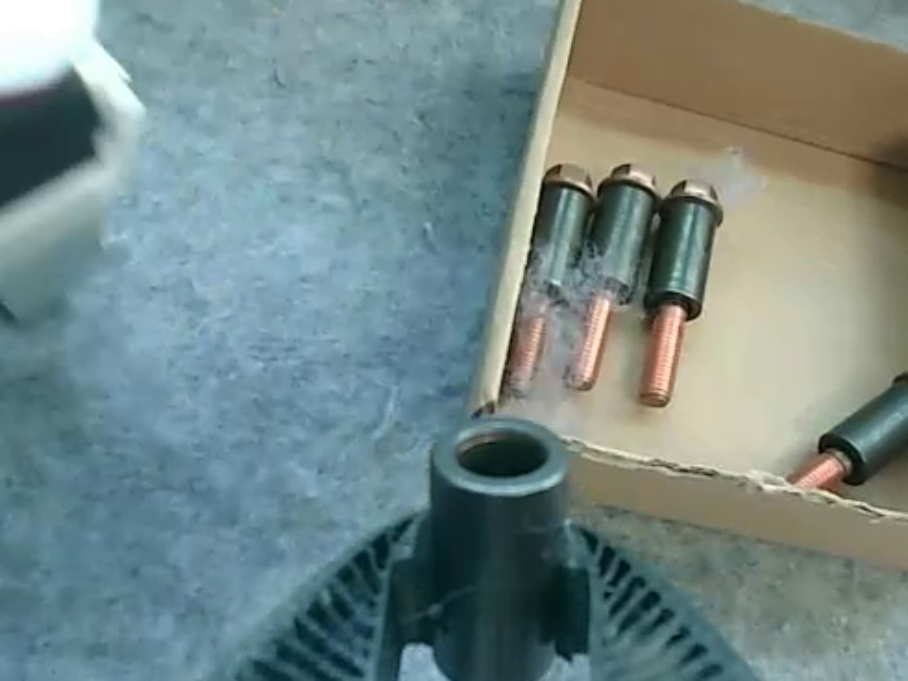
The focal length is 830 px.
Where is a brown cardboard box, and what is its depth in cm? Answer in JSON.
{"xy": [742, 78], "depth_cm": 28.3}
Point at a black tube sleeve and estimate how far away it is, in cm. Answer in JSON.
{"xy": [490, 643], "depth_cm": 11.5}
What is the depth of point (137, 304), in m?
0.23
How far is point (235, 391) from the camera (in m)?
0.23
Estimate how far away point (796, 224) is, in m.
0.29
